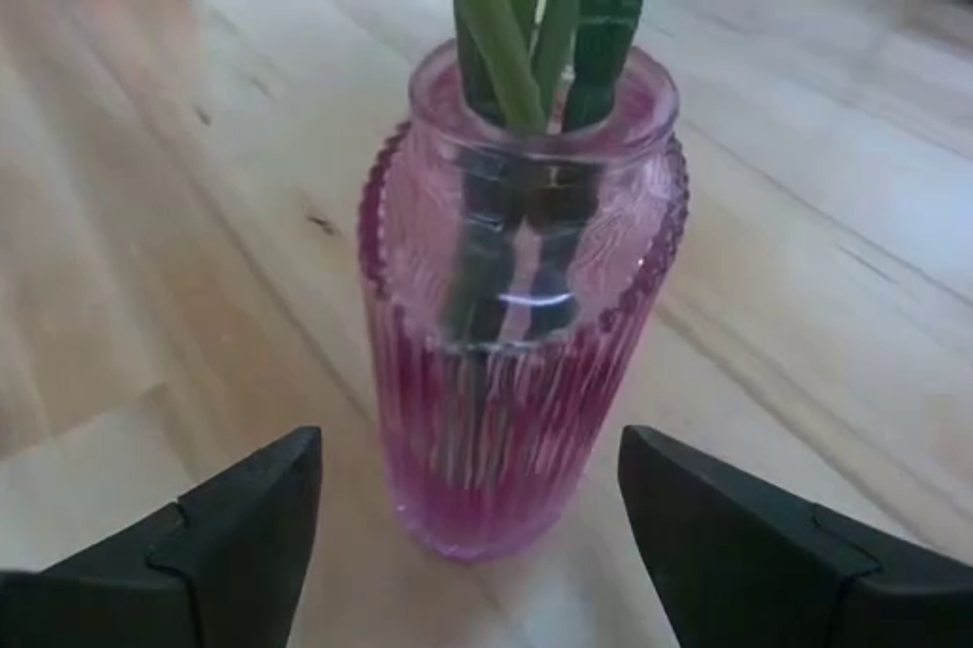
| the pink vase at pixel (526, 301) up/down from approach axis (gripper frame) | Up 1.4 in |
